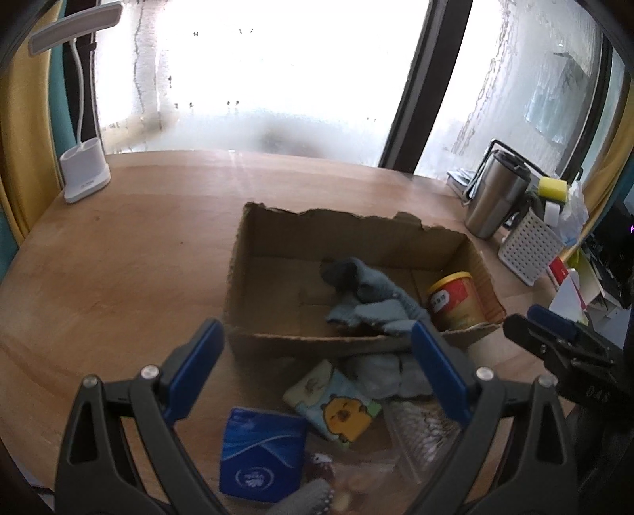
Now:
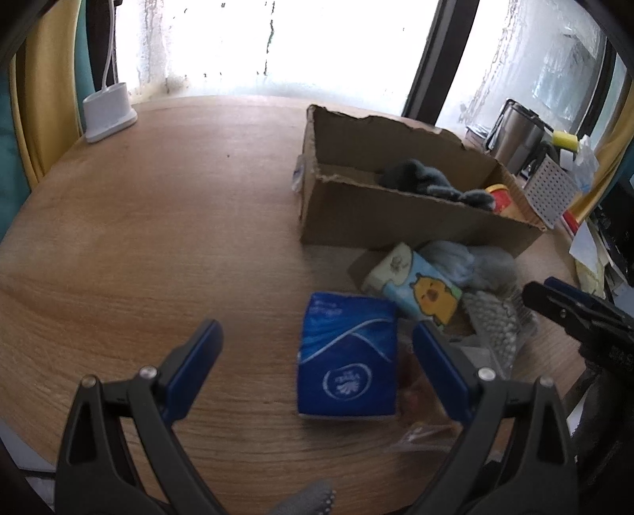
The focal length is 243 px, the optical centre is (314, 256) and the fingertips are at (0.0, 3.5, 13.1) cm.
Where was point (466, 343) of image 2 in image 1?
[376, 457]
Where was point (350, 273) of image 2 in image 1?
[276, 383]
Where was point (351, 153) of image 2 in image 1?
[294, 246]
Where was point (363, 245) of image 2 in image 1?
[292, 355]
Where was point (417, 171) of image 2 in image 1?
[356, 275]
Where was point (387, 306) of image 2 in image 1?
[296, 423]
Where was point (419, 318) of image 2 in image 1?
[326, 435]
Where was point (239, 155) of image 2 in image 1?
[192, 242]
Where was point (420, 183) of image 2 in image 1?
[359, 287]
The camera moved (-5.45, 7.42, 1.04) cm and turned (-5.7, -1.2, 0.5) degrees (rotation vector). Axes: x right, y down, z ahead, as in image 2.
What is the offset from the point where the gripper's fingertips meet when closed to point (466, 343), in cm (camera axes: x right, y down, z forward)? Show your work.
In image 1: (376, 457)
Lens distortion: too large to triangulate
Depth by eye ≈ 14.1 cm
Right of the camera ≈ 10.9 cm
Down from the camera ≈ 6.2 cm
From the fingertips = (right, down, depth) − fingertips = (10.9, 6.2, 14.1) − (0.0, 3.5, 13.1) = (10.9, 2.7, 1.0) cm
Is that point where the fingertips would close? no
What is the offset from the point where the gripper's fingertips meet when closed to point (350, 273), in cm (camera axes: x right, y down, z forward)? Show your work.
In image 1: (276, 383)
Lens distortion: too large to triangulate
Depth by eye ≈ 18.0 cm
Right of the camera = (x − centre x) × depth ÷ focal length = (350 − 314) × 18.0 ÷ 243 = 2.7 cm
Down from the camera = (y − centre y) × depth ÷ focal length = (273 − 256) × 18.0 ÷ 243 = 1.3 cm
From the fingertips = (right, down, depth) − fingertips = (2.7, 1.3, 18.0) − (0.0, 3.5, 13.1) = (2.7, -2.2, 4.9) cm
Is that point where the fingertips would close? no
